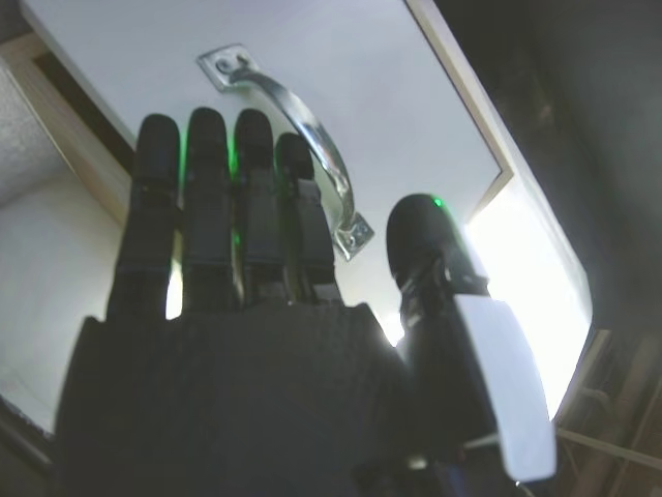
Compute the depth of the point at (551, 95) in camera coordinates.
About 60.3 cm
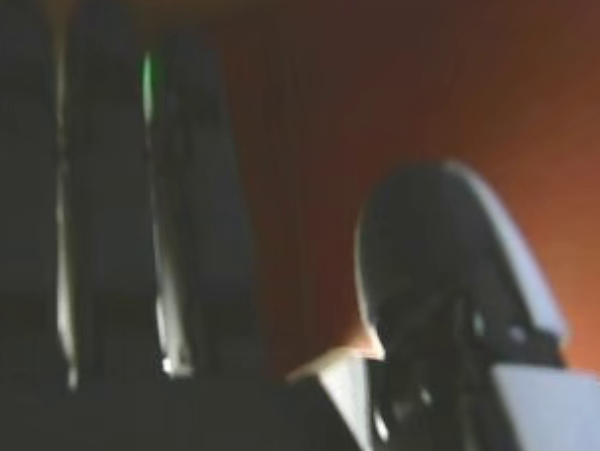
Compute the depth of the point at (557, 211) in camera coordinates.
About 35.0 cm
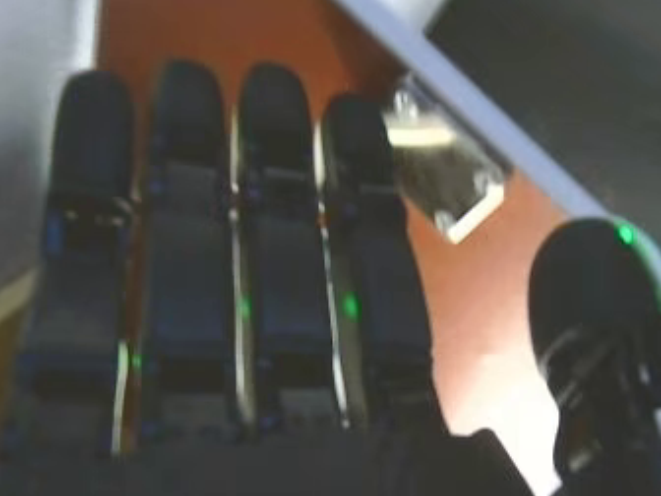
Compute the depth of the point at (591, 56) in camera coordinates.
About 63.5 cm
